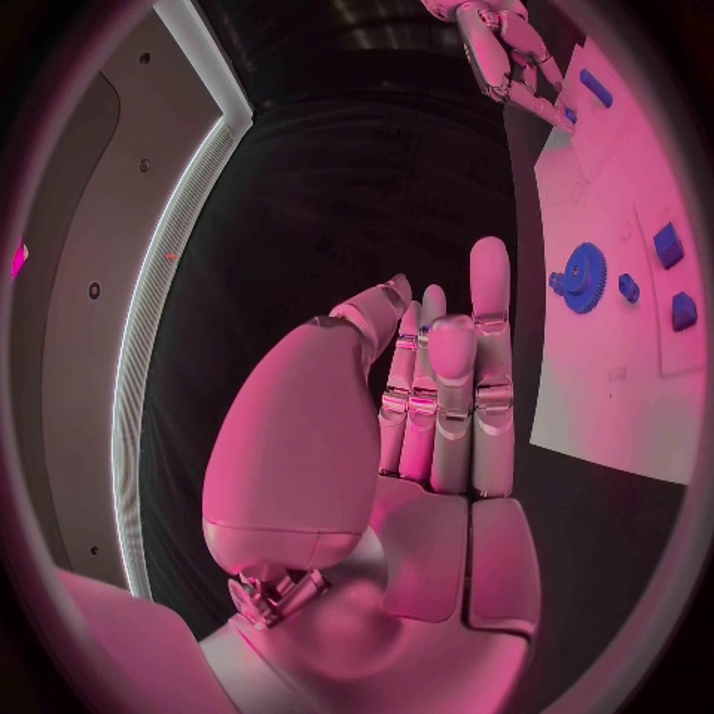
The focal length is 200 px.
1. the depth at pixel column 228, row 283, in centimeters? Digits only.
77.2
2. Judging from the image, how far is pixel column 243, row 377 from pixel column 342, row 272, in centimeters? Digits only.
47.4
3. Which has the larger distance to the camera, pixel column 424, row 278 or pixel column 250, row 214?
pixel column 250, row 214
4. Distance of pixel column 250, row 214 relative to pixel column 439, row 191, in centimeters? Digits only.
84.2
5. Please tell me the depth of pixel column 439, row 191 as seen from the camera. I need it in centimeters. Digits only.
61.9
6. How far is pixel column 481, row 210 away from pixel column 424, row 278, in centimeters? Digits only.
32.4
